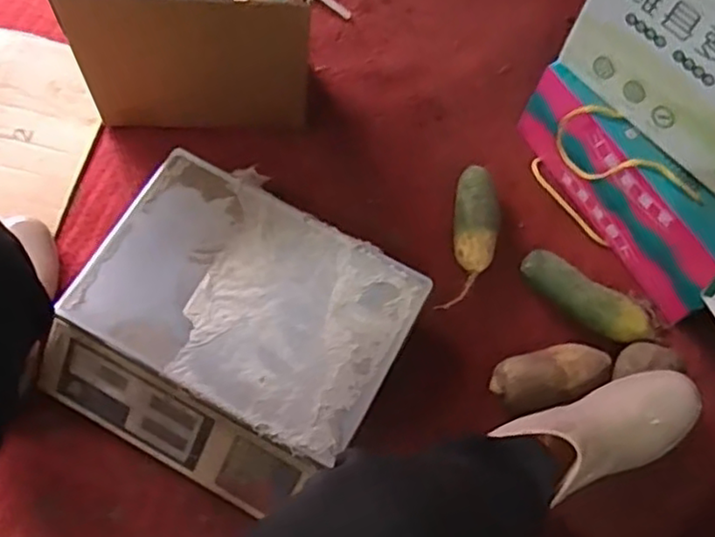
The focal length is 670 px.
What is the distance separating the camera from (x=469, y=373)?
0.785 m

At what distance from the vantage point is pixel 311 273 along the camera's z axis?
0.729m

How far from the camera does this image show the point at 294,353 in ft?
2.262

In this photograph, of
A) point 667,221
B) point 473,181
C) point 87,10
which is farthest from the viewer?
point 473,181

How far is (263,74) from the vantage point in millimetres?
788

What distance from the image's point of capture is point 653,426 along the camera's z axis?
2.247 feet

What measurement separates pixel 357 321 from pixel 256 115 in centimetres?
32.1

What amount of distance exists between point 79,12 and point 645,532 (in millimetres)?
810

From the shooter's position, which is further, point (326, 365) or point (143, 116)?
point (143, 116)

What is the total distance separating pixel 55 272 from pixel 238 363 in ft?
0.933

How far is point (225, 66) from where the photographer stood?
755 millimetres

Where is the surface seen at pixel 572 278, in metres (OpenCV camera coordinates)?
(0.260, 0.012, 0.808)

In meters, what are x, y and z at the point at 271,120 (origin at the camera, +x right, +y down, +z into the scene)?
(-0.113, -0.194, 0.881)

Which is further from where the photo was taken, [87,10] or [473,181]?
[473,181]

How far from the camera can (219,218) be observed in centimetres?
74.5

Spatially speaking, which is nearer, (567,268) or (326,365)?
(326,365)

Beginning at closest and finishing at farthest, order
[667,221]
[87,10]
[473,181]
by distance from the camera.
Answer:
1. [87,10]
2. [667,221]
3. [473,181]

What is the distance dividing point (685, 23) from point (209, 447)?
647 millimetres

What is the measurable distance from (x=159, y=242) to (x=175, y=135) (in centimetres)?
20.8

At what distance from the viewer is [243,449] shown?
2.265 ft

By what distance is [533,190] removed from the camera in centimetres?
91.7

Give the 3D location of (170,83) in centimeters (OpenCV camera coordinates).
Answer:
(-21.1, -20.9, 76.3)

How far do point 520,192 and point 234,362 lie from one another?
0.463 m
